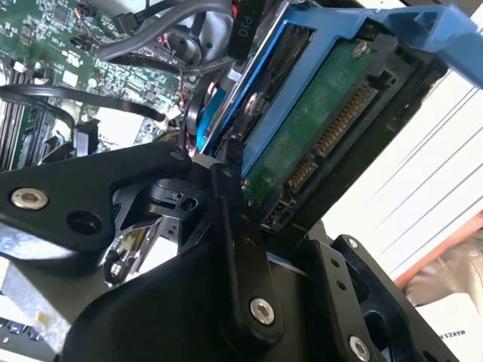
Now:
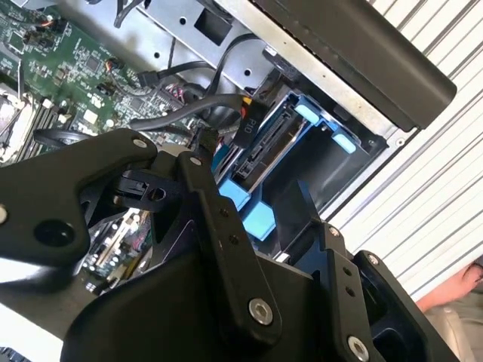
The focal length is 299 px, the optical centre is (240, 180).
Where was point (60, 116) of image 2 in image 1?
[36, 80]
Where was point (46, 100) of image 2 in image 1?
[17, 63]
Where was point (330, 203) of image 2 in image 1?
hidden
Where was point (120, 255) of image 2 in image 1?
hidden
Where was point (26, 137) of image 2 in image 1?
[4, 111]
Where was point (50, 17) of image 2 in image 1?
out of view
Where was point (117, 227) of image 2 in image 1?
hidden
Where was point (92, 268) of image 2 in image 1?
hidden
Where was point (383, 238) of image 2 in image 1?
[403, 181]
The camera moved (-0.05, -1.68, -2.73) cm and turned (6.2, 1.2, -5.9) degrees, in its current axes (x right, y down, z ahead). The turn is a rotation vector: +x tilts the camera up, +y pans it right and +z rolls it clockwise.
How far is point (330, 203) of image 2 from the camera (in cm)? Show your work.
Match in image 1: hidden, so can't triangulate
Estimated depth ≈ 20.3 cm
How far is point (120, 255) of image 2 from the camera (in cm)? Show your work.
Match in image 1: hidden, so can't triangulate
Estimated depth ≈ 40.1 cm
